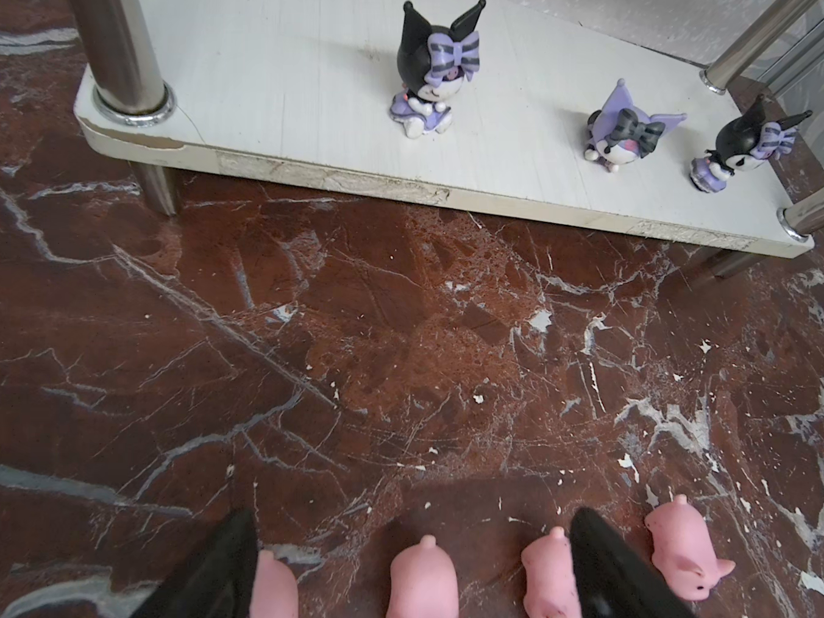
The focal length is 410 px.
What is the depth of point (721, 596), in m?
0.247
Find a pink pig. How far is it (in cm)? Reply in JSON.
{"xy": [686, 559], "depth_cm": 22.4}
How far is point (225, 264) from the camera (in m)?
0.232
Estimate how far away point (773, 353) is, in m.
0.364
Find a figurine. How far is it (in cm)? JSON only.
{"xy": [439, 61], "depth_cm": 19.0}
